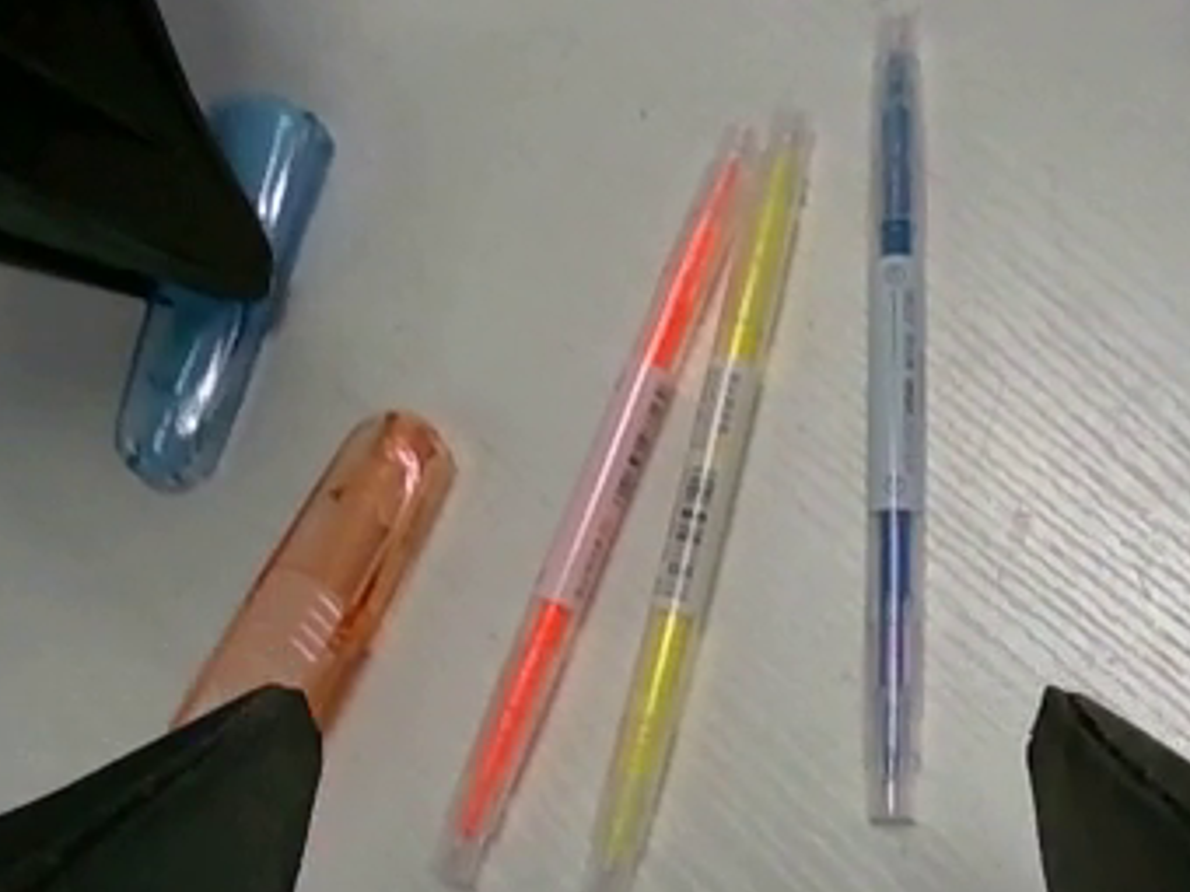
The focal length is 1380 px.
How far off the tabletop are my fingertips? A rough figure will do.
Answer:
4 inches
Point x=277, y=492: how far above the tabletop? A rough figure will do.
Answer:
0 inches
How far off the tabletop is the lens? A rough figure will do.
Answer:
9 inches
